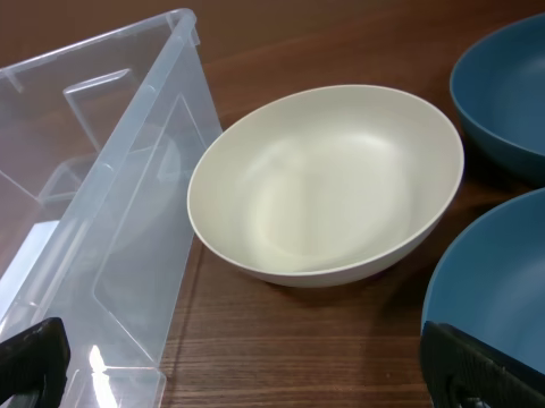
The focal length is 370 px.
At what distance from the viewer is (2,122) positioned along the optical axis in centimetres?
39.8

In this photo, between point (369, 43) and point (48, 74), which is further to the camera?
point (369, 43)

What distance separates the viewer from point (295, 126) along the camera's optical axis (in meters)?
0.347

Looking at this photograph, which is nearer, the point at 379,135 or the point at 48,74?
the point at 379,135

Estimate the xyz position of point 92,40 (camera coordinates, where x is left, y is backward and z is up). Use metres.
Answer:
(0.188, -0.372, 0.171)

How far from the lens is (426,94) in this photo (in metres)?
0.371

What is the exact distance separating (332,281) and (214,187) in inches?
5.21

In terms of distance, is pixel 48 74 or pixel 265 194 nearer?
pixel 265 194

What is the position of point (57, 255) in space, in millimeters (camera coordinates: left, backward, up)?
(99, -163, -24)

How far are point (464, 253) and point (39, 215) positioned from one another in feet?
1.429

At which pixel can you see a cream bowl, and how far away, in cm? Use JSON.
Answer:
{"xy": [330, 183], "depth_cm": 32.3}

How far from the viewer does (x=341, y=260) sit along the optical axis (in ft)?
0.878

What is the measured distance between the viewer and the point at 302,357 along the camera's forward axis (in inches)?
8.96

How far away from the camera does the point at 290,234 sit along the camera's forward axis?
297 mm

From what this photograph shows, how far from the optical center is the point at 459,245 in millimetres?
207

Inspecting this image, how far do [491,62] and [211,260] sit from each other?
295 millimetres

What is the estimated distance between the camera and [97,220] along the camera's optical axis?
0.190m

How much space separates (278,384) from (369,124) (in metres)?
0.223
